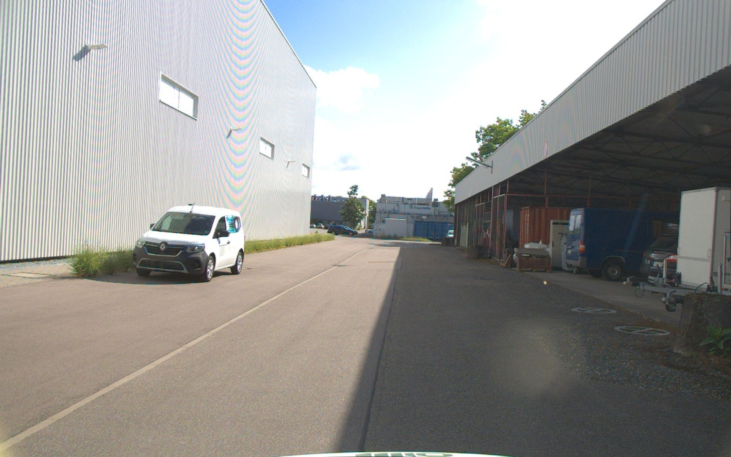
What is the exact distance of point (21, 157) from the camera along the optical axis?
599 inches

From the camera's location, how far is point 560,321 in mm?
10633

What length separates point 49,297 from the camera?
36.4 feet

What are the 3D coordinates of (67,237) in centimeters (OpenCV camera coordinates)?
(-865, 33, 1748)

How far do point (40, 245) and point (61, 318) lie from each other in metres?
8.23

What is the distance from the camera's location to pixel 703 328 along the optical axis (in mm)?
7580

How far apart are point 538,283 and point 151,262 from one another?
10865 mm

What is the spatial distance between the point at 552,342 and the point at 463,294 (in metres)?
6.01

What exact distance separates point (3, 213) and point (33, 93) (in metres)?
3.07

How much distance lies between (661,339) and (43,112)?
1528 centimetres

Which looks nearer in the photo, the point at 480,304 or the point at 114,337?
the point at 114,337

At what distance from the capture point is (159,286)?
13.6 m

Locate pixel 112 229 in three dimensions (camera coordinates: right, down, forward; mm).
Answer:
(-8496, 140, 20205)

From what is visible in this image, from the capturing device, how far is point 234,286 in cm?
1481

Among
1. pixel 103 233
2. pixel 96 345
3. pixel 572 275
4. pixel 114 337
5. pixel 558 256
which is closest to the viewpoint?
pixel 96 345

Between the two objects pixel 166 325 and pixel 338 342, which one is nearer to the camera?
pixel 338 342

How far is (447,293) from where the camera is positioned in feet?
47.8

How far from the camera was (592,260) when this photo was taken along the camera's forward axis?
65.9 feet

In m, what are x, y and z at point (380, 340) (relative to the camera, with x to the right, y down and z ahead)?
(0.13, 1.51, 8.39)

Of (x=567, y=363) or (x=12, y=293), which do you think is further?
(x=12, y=293)

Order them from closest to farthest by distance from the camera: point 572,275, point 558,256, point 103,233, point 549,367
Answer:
point 549,367 < point 103,233 < point 572,275 < point 558,256

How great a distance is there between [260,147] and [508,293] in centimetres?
2732

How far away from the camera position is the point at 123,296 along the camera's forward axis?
11749 mm
